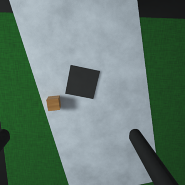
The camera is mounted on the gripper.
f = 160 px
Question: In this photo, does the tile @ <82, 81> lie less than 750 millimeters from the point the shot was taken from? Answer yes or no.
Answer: yes

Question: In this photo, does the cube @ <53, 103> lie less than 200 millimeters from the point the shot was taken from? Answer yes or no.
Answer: no

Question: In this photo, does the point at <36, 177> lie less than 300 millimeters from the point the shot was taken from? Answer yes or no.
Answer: no

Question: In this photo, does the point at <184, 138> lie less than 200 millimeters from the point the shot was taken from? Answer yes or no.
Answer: no

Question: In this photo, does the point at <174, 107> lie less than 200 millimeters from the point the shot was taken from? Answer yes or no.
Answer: no

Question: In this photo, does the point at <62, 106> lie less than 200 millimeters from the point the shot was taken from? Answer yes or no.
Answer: no

